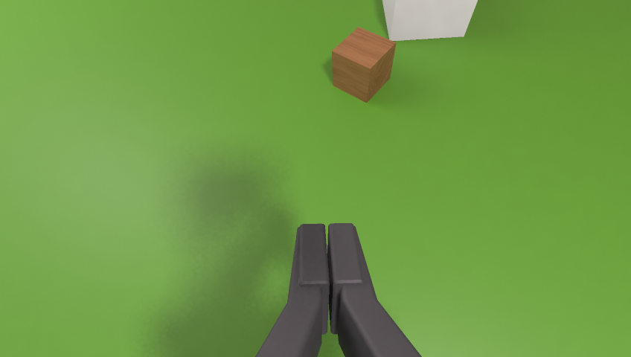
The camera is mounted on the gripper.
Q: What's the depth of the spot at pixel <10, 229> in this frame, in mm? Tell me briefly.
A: 248 millimetres from the camera.
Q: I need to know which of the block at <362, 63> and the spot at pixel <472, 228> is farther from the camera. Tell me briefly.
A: The block at <362, 63> is further.
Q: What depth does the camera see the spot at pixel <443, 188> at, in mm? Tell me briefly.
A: 238 millimetres.
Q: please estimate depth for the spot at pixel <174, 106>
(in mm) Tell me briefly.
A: It's roughly 302 millimetres from the lens.
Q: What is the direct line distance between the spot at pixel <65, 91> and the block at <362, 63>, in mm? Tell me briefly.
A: I'd say 309 millimetres.
